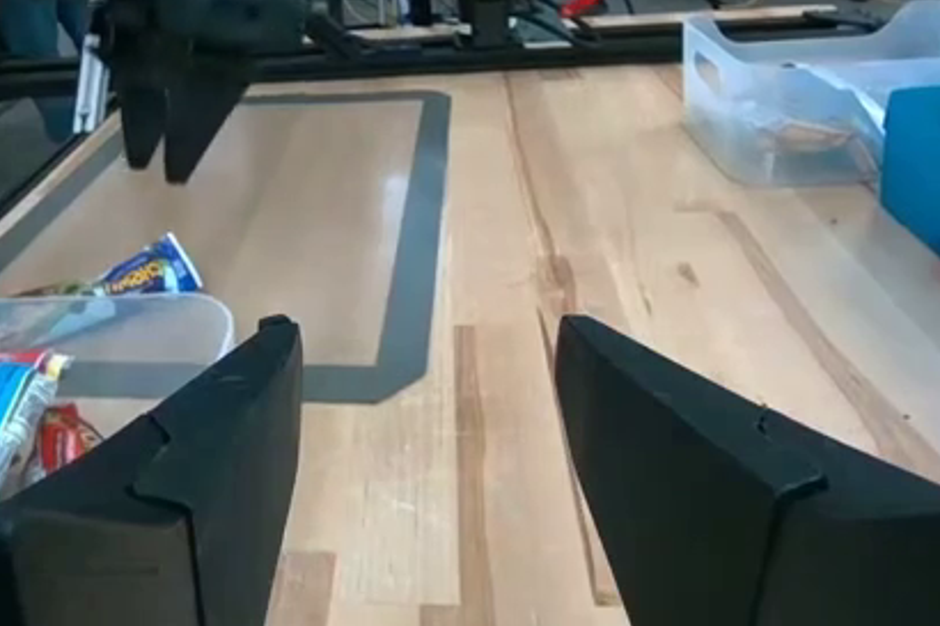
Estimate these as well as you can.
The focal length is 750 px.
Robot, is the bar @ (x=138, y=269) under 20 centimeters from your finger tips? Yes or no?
no
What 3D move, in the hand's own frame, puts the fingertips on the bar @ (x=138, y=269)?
14.1 centimeters to the left, 10.8 centimeters down and 28.1 centimeters forward
